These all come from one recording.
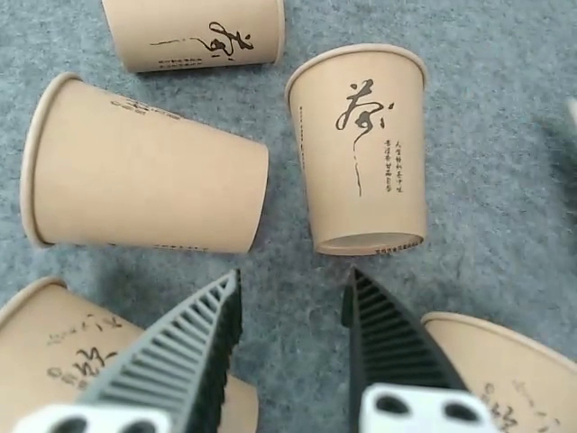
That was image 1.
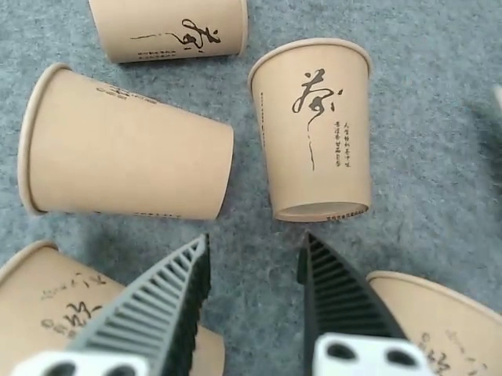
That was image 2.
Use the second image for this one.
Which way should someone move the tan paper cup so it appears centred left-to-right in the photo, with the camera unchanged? right
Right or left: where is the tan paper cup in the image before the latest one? left
